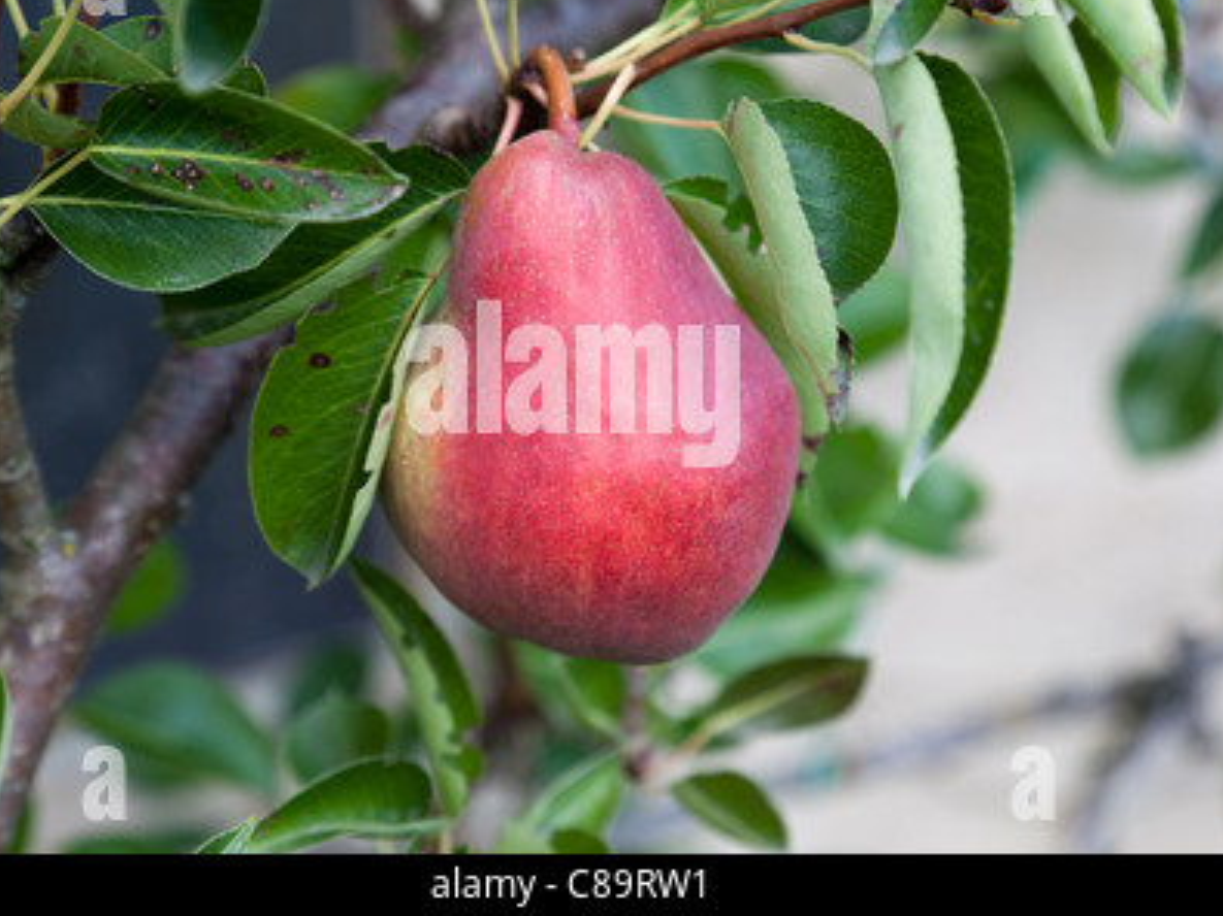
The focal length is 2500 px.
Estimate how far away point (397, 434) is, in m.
0.462
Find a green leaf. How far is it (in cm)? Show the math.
Pixel: (948, 239)
Edge pixels: (908, 490), (945, 60)
Size in the image = √((945 − 908)² + (490 − 60)²) = 432 px
True size ≈ 7.0 cm
Distance from the camera = focal length × true size / size in the image = 2500 × 7.0 / 432 = 40.5 cm
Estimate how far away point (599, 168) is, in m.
0.456
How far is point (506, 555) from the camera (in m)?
0.442
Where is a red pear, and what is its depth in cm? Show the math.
Pixel: (589, 416)
Edge pixels: (546, 131), (626, 657)
Size in the image = √((626 − 546)² + (657 − 131)²) = 532 px
True size ≈ 9.5 cm
Distance from the camera = focal length × true size / size in the image = 2500 × 9.5 / 532 = 44.6 cm
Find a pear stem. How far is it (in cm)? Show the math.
Pixel: (558, 91)
Edge pixels: (543, 47), (574, 140)
Size in the image = √((574 − 543)² + (140 − 47)²) = 98 px
True size ≈ 1.8 cm
Distance from the camera = focal length × true size / size in the image = 2500 × 1.8 / 98 = 45.9 cm
